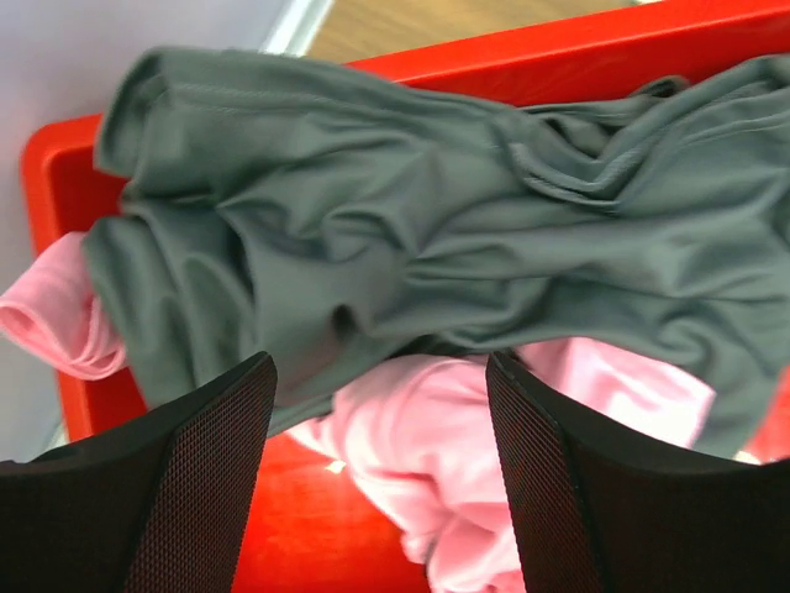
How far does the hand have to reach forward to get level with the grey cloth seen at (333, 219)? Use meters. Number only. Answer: 0.078
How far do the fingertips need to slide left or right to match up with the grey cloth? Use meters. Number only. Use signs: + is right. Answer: -0.021
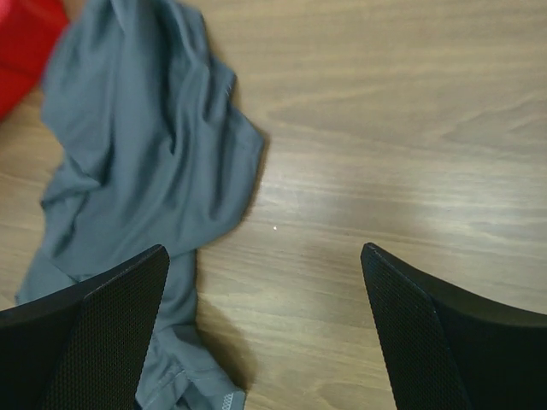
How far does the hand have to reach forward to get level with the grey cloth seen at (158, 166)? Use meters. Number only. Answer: 0.135
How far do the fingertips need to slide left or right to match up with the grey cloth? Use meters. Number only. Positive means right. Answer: -0.095
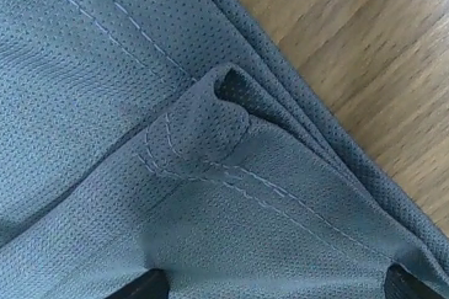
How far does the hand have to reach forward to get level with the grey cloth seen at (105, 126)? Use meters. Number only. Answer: 0.009
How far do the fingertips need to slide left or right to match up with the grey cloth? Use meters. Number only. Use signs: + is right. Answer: -0.038
